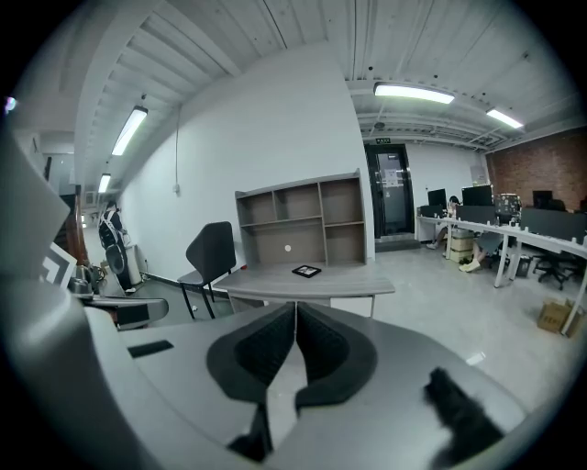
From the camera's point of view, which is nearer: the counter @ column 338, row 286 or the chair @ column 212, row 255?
Going with the counter.
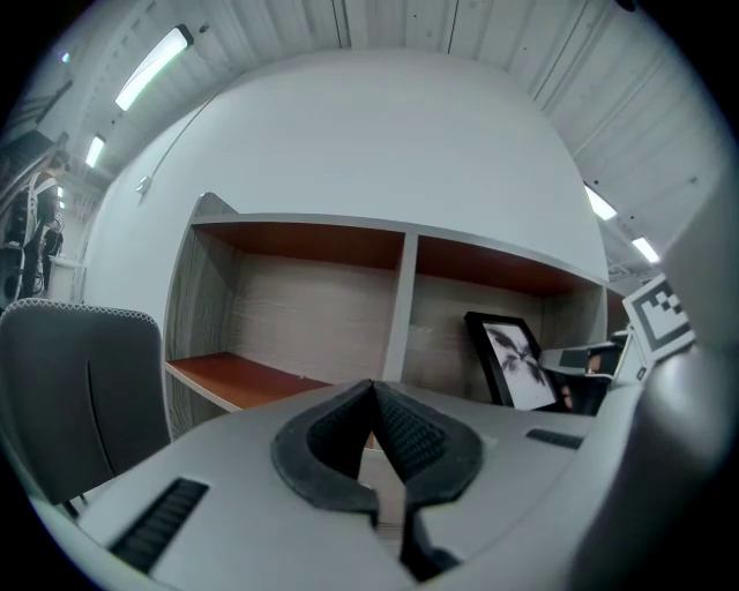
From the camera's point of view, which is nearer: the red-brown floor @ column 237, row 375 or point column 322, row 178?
Going with the red-brown floor @ column 237, row 375.
